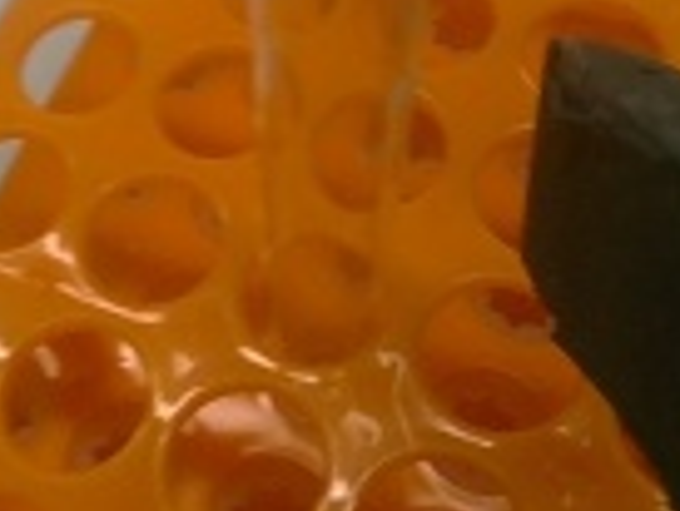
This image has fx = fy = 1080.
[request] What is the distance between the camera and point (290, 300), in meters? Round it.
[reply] about 0.13 meters
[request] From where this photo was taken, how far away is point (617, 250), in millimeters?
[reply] about 91 millimeters
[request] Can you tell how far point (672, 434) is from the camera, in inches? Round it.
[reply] about 3 inches
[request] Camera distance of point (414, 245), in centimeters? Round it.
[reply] about 14 centimeters
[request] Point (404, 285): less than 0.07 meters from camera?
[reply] no
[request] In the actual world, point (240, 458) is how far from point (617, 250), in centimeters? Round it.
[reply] about 5 centimeters
